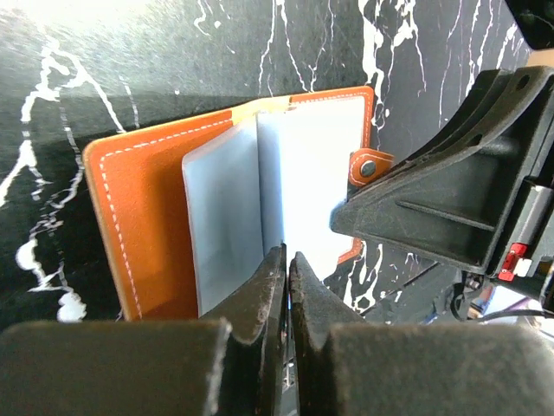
Looking at point [331, 174] and point [75, 120], the one further back is point [331, 174].
Looking through the camera, point [517, 43] is about 32 centimeters away.
Point [356, 303] has a depth from the camera of 27 centimeters.
By my estimate, point [186, 299] is 15 centimeters from the camera.
Seen from the camera, point [233, 143] lies at a depth of 14 centimeters.
In camera coordinates, point [116, 84] has a depth of 12 centimeters.
